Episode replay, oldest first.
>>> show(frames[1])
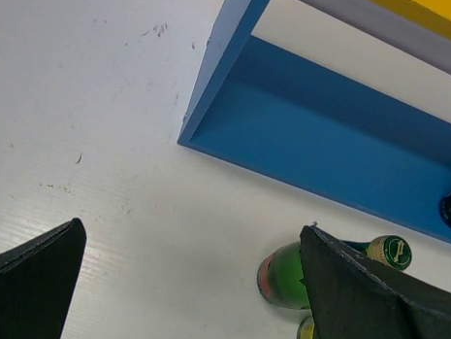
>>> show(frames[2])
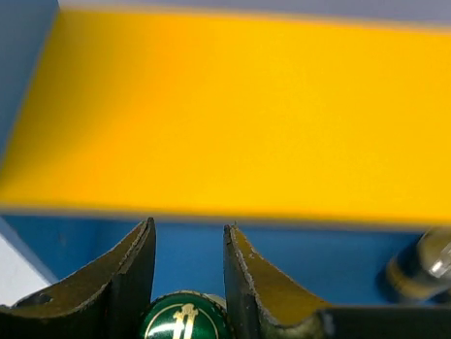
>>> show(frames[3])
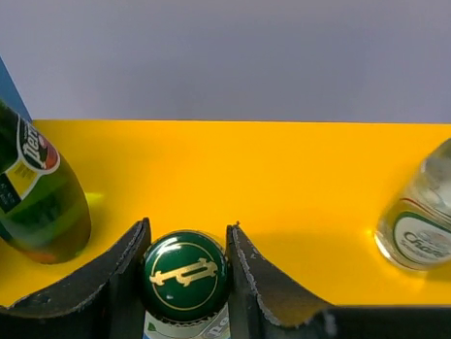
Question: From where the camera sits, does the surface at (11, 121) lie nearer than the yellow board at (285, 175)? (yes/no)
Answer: Yes.

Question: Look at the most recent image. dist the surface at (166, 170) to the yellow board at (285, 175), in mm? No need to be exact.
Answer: 119 millimeters.

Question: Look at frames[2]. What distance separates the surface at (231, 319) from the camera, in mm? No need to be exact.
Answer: 102 millimeters.

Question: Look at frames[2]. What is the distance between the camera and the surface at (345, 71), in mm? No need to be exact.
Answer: 313 millimeters.

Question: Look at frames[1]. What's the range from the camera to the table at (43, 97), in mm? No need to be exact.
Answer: 420 millimeters.

